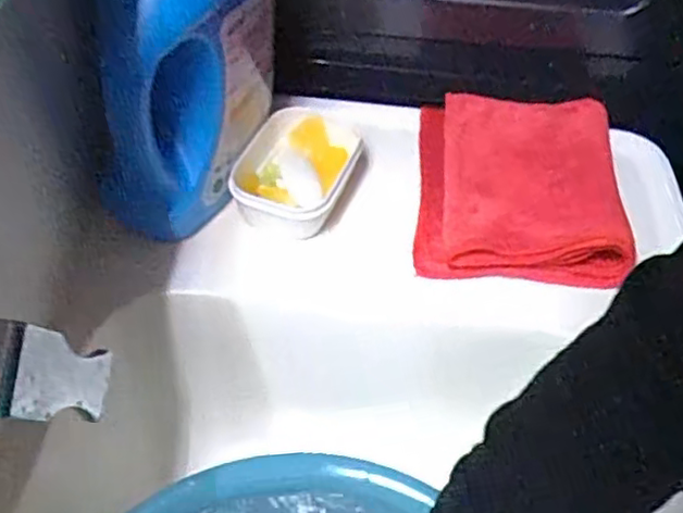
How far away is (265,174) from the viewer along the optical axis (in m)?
0.577

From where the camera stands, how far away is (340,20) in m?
0.654

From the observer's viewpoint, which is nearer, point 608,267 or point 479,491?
point 479,491

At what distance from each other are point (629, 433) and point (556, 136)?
1.128 ft

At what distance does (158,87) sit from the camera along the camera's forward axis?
46.4 cm

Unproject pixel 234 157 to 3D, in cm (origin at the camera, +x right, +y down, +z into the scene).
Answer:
(-8.1, -7.5, 54.4)

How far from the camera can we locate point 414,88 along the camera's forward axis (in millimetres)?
711

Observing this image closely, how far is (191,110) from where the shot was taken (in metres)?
0.491

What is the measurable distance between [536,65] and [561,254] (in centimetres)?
22.8

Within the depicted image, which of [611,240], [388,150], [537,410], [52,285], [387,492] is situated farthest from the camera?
[52,285]

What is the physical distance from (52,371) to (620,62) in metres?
0.569

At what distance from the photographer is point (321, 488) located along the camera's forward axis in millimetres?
469

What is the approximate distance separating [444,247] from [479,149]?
110 millimetres

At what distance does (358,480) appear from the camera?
0.468m

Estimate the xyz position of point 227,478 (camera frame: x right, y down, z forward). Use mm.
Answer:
(-73, 143, 463)

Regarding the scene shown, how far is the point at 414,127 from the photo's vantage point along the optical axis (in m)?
0.641

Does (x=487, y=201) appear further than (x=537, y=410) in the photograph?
Yes

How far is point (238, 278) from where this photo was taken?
578 mm

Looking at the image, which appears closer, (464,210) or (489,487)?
(489,487)

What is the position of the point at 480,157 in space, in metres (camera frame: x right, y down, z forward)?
(0.114, -0.082, 0.590)

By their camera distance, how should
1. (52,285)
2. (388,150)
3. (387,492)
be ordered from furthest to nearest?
(52,285) → (388,150) → (387,492)

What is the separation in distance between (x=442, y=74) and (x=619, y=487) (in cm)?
45.0

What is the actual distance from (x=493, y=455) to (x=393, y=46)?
0.432 meters
